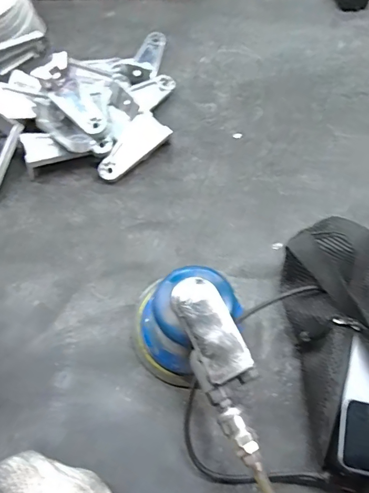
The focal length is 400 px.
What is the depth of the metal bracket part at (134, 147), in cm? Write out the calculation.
Edge pixels: (98, 173), (160, 122)
Actual size: about 9.5 cm
Size in pixels = sqrt((160 - 98)^2 + (173 - 122)^2) = 80 px
Distance from the camera = focal length * actual size / size in pixels = 400 * 9.5 / 80 = 47.5 cm
